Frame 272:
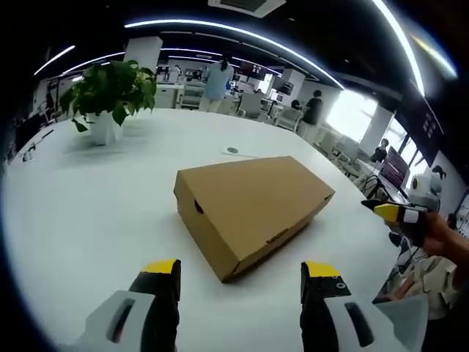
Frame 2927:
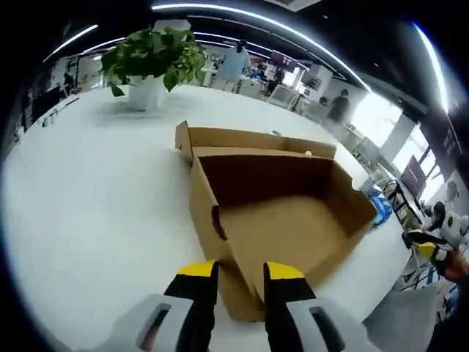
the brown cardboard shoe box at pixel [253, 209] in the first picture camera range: 195 mm
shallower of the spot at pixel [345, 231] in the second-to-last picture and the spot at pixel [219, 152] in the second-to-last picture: The spot at pixel [345, 231] in the second-to-last picture
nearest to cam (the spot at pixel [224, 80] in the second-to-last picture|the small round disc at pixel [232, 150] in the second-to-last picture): The small round disc at pixel [232, 150] in the second-to-last picture
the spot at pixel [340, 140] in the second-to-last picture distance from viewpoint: 3428 mm
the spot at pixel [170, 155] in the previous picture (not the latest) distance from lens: 403 mm
